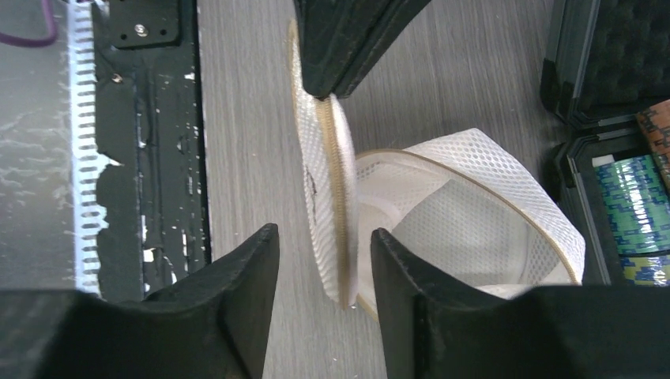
Let me know the depth of the point at column 491, row 78. Give it in centimeters. Number only. Answer: 32.0
What's farther from the viewpoint: the point at column 388, row 121 or the point at column 474, row 142? Answer: point at column 388, row 121
Please estimate how far the point at column 39, row 167 lies from the point at column 539, row 136. Give it in centimeters. Number only. Answer: 48.1
How far away from the viewer does the point at column 39, row 167 sit? Give it in centimeters. Number only. Answer: 33.2
depth from camera for the point at column 506, row 281
Give it in centimeters. Number only. Answer: 30.6
Report the depth value at the point at column 539, row 136. Give it in centimeters. Number only. Answer: 31.4
Compute the norm of the vector from the point at column 474, row 142 to the point at column 388, row 121. Give it in centimeters. Number only. Answer: 9.8
